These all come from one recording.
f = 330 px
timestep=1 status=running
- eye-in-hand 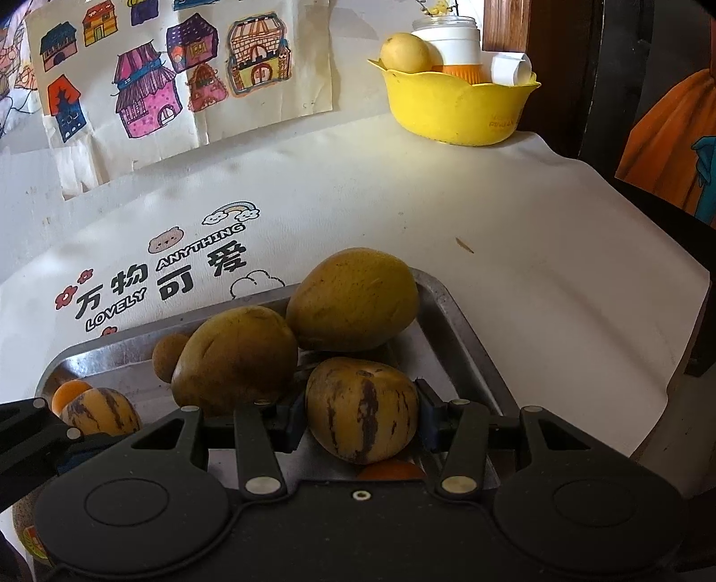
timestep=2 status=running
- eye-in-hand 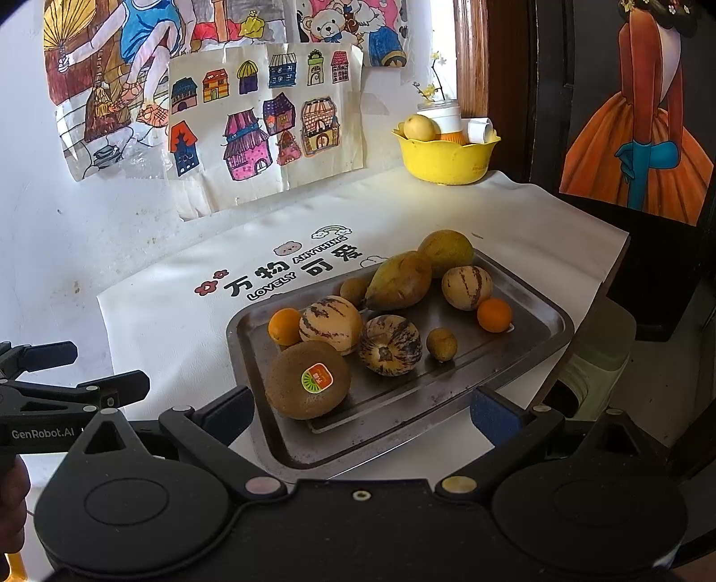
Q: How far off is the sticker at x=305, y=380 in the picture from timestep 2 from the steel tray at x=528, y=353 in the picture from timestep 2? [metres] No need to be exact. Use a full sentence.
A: The real-world distance between the steel tray at x=528, y=353 in the picture from timestep 2 and the sticker at x=305, y=380 in the picture from timestep 2 is approximately 0.20 m.
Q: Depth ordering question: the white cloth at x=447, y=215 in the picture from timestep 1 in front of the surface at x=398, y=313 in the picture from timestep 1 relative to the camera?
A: no
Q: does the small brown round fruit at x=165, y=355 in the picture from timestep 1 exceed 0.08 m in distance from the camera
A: yes
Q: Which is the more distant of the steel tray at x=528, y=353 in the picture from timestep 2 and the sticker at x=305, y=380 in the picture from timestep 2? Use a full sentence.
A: Seen from the camera, of the steel tray at x=528, y=353 in the picture from timestep 2 and the sticker at x=305, y=380 in the picture from timestep 2 the further one is the steel tray.
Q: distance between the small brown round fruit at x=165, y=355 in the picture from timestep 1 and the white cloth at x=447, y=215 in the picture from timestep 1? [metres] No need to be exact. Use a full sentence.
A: The real-world distance between the small brown round fruit at x=165, y=355 in the picture from timestep 1 and the white cloth at x=447, y=215 in the picture from timestep 1 is approximately 0.24 m.
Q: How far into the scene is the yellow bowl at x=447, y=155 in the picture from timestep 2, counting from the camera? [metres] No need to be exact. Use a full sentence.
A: The yellow bowl at x=447, y=155 in the picture from timestep 2 appears at a camera distance of 0.53 m.
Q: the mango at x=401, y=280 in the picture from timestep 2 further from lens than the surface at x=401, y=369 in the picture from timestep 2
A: yes
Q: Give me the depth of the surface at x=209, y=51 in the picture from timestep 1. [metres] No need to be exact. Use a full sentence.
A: The surface at x=209, y=51 in the picture from timestep 1 lies at roughly 0.27 m from the camera.
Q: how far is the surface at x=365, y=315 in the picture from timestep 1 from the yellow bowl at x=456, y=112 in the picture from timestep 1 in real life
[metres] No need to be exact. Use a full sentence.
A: From the yellow bowl at x=456, y=112 in the picture from timestep 1 to the surface at x=365, y=315 in the picture from timestep 1 it is 0.28 m.
